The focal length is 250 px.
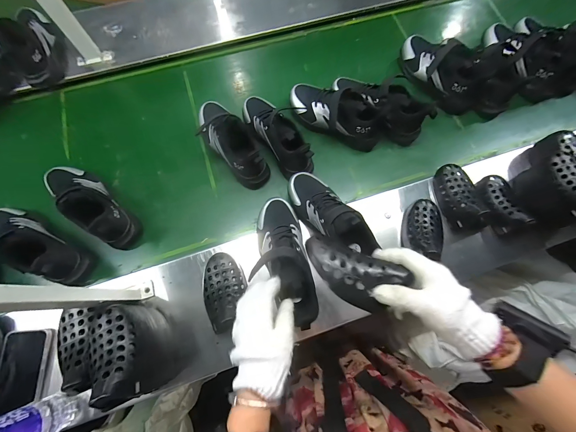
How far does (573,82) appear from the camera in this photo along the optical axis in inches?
26.67

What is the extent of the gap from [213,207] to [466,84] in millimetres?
701

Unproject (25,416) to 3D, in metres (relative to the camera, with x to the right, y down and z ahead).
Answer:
(-0.394, 0.300, 0.380)

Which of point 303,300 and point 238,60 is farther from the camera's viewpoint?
point 238,60

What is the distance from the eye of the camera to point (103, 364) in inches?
13.96

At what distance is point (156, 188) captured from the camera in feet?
2.05

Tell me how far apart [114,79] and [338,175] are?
2.203 feet

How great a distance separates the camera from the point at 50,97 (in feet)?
2.23

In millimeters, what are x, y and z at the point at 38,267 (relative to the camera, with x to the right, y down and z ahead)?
(-440, 91, 447)

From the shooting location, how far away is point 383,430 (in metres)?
0.36

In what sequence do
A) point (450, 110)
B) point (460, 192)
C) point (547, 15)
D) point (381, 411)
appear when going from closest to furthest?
point (381, 411) → point (460, 192) → point (450, 110) → point (547, 15)

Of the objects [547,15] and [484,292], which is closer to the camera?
[484,292]

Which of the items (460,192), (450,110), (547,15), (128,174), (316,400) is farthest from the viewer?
(547,15)

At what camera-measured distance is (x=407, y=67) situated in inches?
28.28

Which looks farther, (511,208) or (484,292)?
(484,292)

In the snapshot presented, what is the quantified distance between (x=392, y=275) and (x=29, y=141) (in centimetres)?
87.8

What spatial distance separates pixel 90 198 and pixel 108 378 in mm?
336

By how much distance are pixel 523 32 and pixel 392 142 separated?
21.42 inches

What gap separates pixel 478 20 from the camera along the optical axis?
2.753ft

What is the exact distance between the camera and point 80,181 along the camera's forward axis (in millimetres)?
556

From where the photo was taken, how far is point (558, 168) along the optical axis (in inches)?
19.39

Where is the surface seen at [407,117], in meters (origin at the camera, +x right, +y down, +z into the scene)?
(0.271, -0.224, 0.575)

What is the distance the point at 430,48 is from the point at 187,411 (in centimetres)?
139.3
